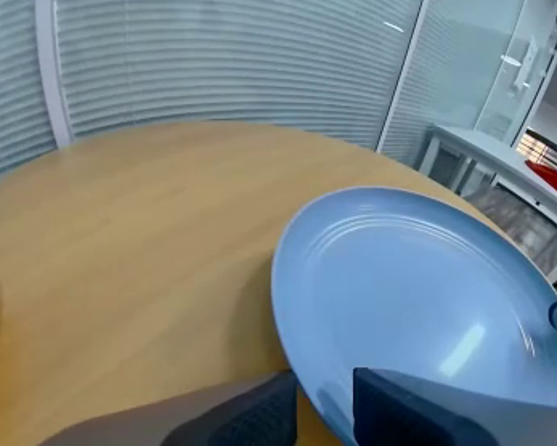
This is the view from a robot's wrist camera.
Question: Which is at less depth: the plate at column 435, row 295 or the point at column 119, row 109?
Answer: The plate at column 435, row 295.

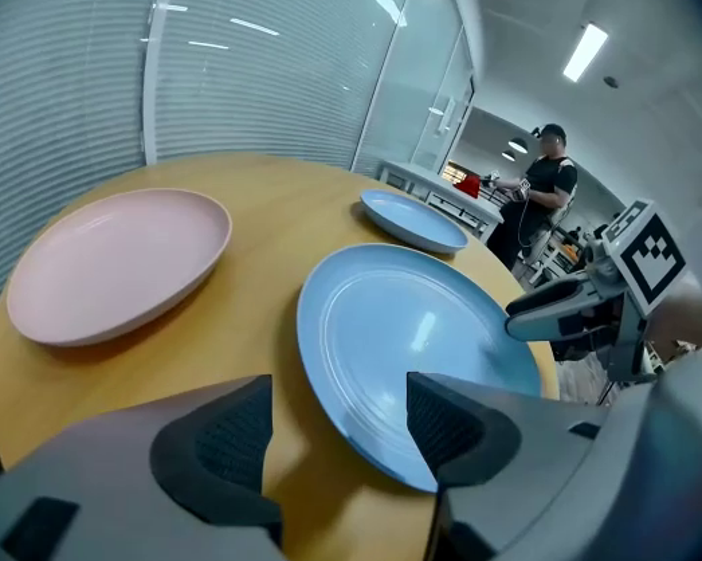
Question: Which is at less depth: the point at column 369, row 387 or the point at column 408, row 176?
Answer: The point at column 369, row 387.

